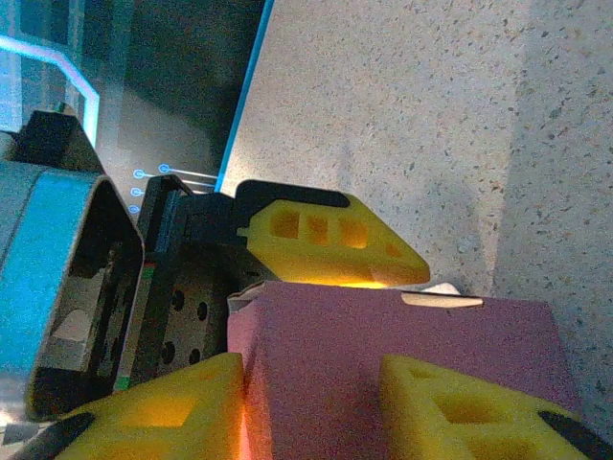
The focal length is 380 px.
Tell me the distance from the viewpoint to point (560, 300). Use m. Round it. 0.15
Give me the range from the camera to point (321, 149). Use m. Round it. 0.34
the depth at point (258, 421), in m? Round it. 0.08
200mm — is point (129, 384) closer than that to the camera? yes
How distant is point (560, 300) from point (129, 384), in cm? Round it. 16
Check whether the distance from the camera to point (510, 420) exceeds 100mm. no
